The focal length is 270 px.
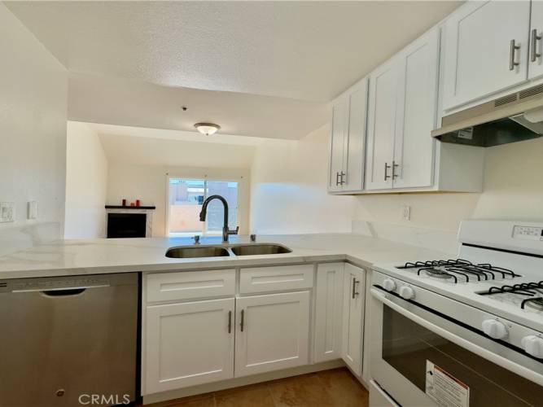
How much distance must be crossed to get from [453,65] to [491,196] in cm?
75

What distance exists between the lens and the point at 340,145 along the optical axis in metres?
2.33

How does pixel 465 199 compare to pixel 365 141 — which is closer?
pixel 465 199

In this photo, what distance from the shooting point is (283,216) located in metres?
4.55

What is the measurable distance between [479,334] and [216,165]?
6.71 metres

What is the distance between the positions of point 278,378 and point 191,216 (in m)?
5.91

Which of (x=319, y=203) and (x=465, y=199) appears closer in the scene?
(x=465, y=199)

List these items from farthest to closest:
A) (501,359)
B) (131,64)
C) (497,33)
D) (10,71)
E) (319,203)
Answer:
(319,203) > (131,64) > (10,71) > (497,33) > (501,359)

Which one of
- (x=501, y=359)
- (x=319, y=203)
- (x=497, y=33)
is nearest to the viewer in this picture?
(x=501, y=359)

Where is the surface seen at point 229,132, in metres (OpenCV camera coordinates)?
(-0.60, -1.04, 3.89)

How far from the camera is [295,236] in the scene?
2446mm

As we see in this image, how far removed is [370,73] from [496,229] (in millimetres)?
1310

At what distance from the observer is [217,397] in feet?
5.41

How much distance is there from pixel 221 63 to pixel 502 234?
1.94 m

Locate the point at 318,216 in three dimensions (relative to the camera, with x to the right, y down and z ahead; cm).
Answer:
(60, 16, 338)

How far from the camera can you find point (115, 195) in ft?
21.3

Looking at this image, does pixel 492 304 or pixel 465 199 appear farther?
pixel 465 199

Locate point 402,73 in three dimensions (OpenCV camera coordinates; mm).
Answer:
(817, -810, 1661)

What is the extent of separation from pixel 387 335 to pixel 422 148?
102 cm

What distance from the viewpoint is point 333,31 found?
1513 mm

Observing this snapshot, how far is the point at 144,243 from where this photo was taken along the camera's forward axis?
76.6 inches

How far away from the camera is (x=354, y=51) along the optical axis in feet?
5.60

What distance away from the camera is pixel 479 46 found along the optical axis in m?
1.22
